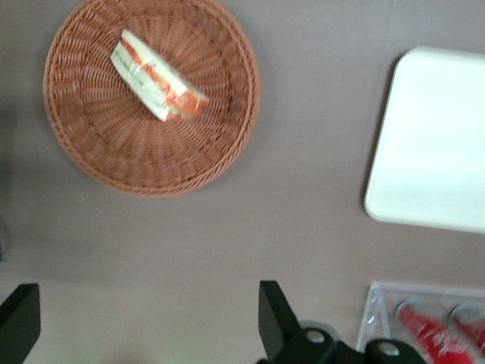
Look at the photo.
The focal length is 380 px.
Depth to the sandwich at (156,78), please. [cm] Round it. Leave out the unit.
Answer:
46
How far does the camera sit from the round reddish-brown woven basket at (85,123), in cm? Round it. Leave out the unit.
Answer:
56
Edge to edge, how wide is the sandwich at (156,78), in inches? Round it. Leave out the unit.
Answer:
2
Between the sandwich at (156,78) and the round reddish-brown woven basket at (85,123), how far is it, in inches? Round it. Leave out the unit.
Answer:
6
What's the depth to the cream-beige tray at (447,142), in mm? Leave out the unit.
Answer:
581
